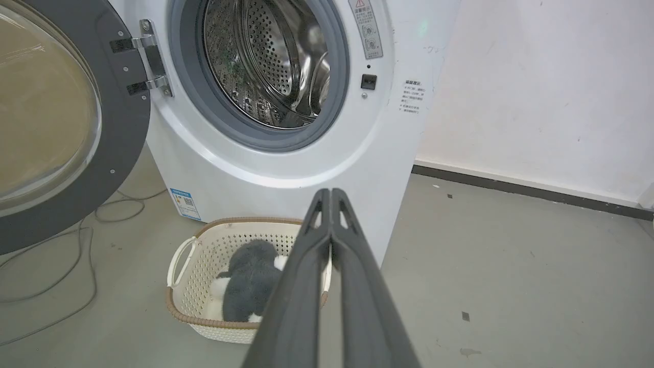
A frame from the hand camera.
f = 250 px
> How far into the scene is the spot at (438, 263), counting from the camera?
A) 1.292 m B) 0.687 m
B)
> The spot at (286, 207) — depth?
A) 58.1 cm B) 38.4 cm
A)
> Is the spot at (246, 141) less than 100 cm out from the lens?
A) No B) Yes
B)
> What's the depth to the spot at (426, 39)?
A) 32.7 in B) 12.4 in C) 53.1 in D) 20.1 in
B)
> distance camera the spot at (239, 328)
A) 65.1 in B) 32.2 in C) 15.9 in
C)
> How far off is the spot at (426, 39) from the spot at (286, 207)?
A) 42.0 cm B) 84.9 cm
A)
